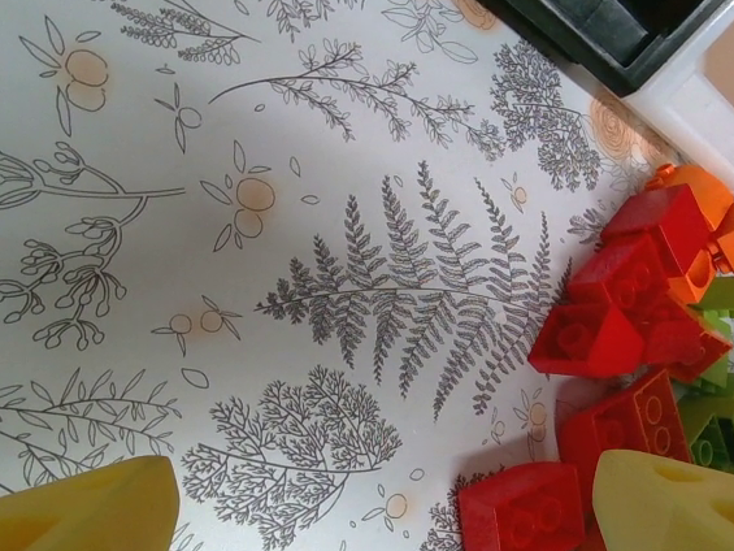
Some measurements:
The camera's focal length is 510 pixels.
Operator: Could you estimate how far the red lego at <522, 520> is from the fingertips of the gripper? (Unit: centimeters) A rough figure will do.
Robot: The red lego at <522, 520> sits 12 centimetres from the gripper's fingertips.
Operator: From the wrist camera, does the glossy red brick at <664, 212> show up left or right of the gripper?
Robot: For alignment with the glossy red brick at <664, 212>, the direction of travel is right.
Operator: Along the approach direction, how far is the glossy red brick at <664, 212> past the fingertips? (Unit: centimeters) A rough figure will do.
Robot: Ignoring sideways offset, the glossy red brick at <664, 212> is ahead of the fingertips along the approach axis by 16 centimetres.
